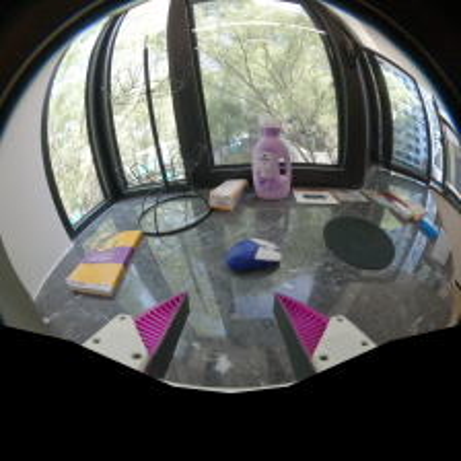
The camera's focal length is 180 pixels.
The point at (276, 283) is 0.000 meters above the work surface.
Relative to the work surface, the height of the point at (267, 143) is 0.191 meters.
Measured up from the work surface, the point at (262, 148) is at 0.174 meters.
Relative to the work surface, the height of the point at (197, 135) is 0.231 meters.
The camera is 0.254 meters above the work surface.
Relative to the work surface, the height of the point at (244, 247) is 0.042 meters.
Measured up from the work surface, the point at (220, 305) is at 0.000 meters.
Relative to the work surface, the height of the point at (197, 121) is 0.286 meters.
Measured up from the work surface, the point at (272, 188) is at 0.044 meters.
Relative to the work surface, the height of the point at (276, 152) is 0.162 meters.
